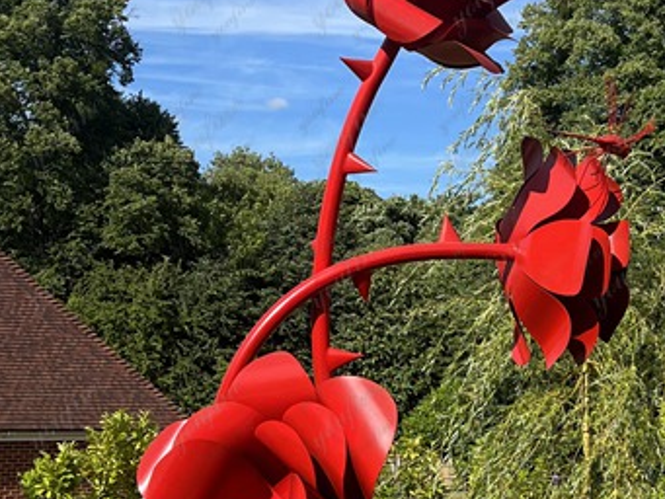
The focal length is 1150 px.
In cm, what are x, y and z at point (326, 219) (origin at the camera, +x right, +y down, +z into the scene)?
(-1, -10, 393)

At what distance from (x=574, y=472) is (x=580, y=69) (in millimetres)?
22833

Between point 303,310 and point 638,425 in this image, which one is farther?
point 303,310

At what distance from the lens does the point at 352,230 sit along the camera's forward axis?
2906cm

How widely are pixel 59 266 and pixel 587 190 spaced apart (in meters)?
27.6

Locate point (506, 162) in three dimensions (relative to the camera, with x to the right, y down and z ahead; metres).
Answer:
(0.98, -0.49, 6.51)

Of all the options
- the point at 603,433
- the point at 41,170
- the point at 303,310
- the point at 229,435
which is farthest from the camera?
the point at 41,170

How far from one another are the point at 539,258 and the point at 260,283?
22730 mm

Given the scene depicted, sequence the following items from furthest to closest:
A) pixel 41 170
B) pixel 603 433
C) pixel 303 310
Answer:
1. pixel 41 170
2. pixel 303 310
3. pixel 603 433

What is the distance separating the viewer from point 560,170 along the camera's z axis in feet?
11.4

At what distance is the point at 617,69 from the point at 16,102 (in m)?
15.0

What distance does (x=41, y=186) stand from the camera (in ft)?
98.4

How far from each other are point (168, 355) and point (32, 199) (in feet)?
21.1

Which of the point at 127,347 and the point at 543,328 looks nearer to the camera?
the point at 543,328

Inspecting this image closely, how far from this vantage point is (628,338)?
227 inches

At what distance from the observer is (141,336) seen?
25716 millimetres

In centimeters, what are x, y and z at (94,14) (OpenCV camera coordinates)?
(-606, -603, 3161)

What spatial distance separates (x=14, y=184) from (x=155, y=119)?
19.3 ft

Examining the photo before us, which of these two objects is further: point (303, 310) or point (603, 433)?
point (303, 310)

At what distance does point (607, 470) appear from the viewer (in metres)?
5.57

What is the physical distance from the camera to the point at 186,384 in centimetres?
2524

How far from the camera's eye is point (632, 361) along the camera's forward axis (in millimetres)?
5726

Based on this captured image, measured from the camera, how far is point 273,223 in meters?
28.6
